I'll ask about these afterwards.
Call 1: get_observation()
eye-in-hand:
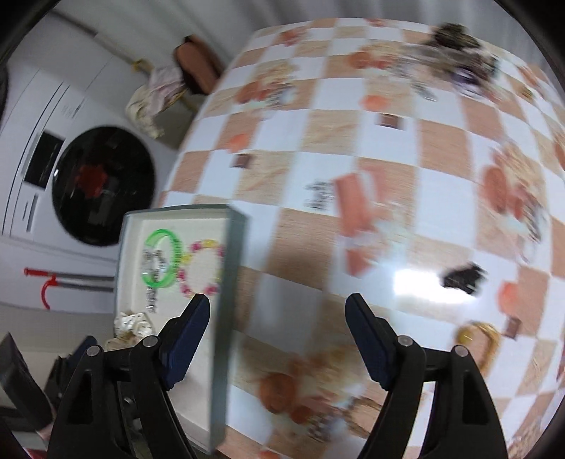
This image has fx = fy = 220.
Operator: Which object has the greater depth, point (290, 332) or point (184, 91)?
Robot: Point (184, 91).
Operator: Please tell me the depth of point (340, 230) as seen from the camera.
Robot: 18.9 cm.
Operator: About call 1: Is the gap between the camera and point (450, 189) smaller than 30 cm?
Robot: Yes.
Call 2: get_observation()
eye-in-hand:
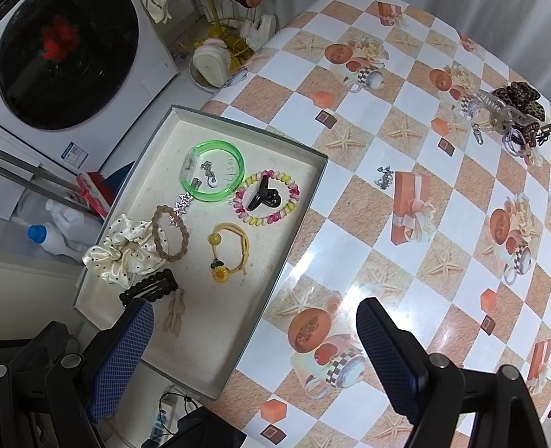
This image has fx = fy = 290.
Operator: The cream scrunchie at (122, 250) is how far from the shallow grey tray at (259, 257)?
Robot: 16.6 cm.
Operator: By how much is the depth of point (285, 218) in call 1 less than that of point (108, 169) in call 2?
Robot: 76.5 cm.
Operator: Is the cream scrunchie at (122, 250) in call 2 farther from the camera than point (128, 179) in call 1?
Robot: No.
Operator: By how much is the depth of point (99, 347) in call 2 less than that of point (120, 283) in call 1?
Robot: 19.7 cm.
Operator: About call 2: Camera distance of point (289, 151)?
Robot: 33.3 cm.
